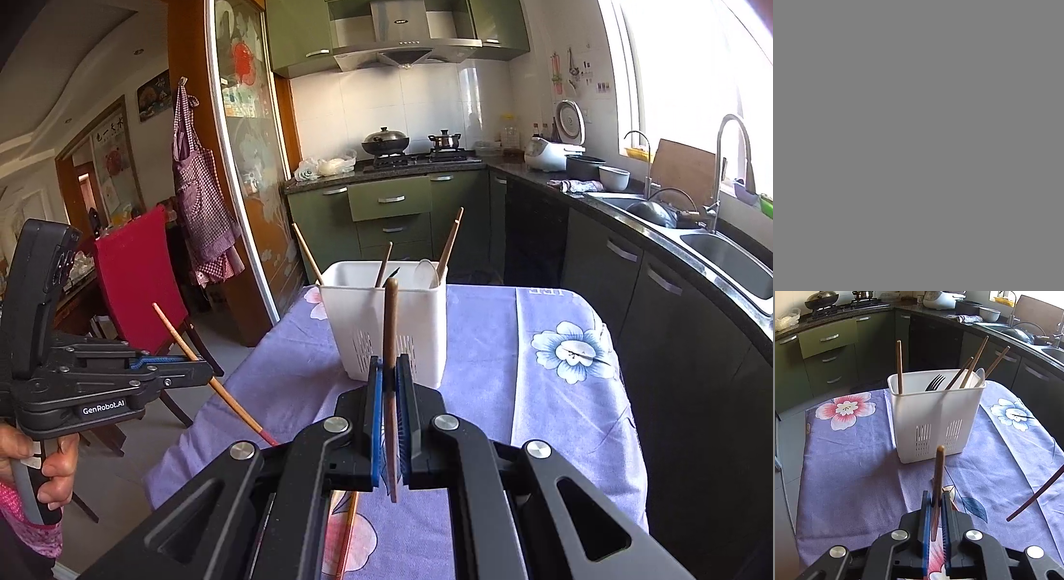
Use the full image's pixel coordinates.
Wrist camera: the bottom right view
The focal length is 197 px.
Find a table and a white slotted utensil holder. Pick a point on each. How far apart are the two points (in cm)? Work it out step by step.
Table: at (841, 464), depth ~ 35.2 cm
White slotted utensil holder: at (936, 412), depth ~ 28.9 cm
Offset in the image plane ~ 20.4 cm
Depth offset = 35.2 - 28.9 = 6.3 cm
Distance = sqrt(offset in the image plane**2 + depth offset**2) = sqrt(20.4**2 + 6.3**2) = 21.4 cm
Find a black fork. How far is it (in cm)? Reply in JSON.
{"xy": [934, 382], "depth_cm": 30.8}
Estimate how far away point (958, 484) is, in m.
0.35
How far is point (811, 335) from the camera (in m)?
1.05
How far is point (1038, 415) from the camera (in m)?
0.83
